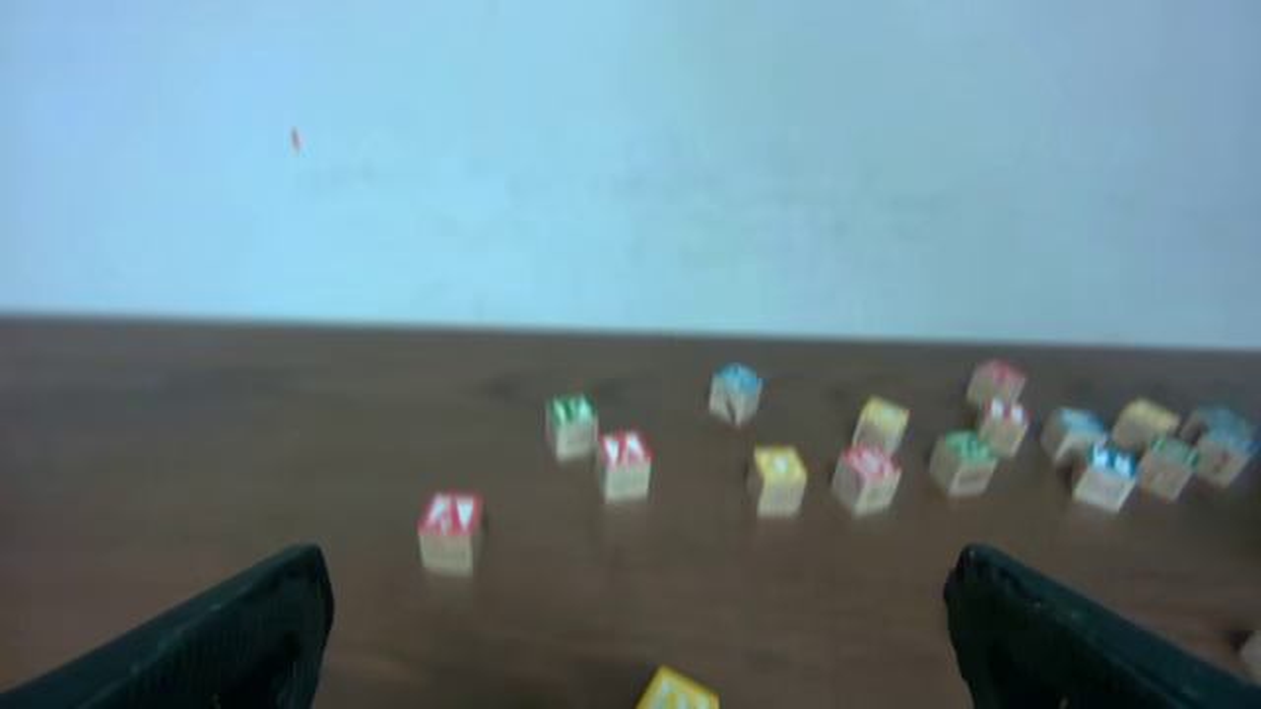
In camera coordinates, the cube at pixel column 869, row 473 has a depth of 42.2 centimeters.
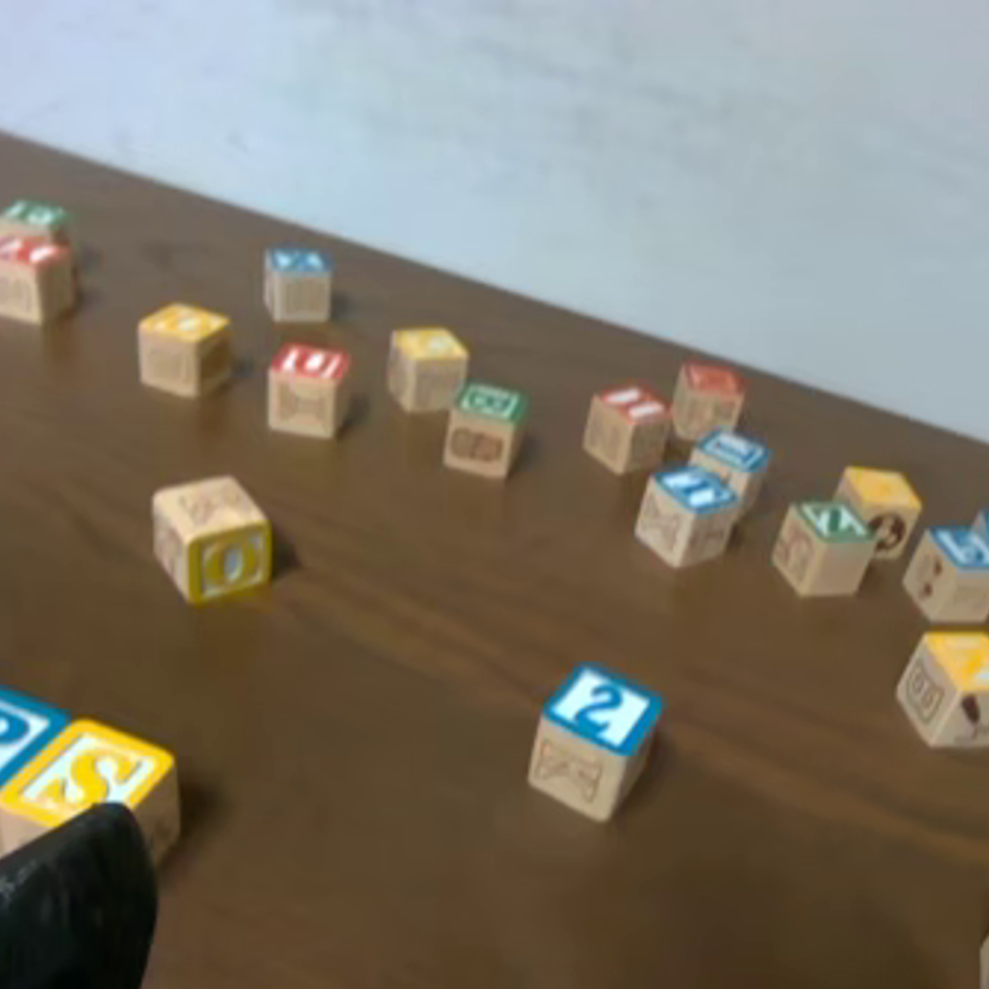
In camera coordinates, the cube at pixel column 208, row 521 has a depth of 32.4 centimeters.
